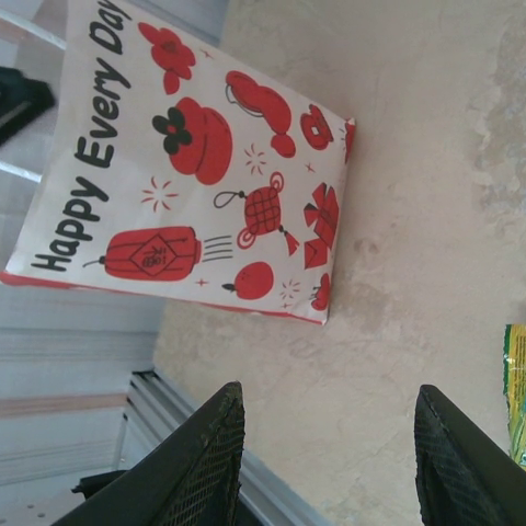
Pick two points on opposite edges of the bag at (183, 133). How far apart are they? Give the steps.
Physical size ≈ 18.1 cm
Endpoints: (160, 295), (198, 39)
Size in pixels = √((198 - 160)² + (295 - 39)²) = 259 px
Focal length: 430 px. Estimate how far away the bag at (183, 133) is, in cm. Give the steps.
Distance = focal length × physical size / size in pixels = 430 × 18.1 / 259 = 30.1 cm
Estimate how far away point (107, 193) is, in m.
0.249
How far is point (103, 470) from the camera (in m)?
0.744
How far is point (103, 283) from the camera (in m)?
0.282
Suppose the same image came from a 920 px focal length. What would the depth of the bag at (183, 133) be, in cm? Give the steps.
Distance = focal length × physical size / size in pixels = 920 × 18.1 / 259 = 64.3 cm
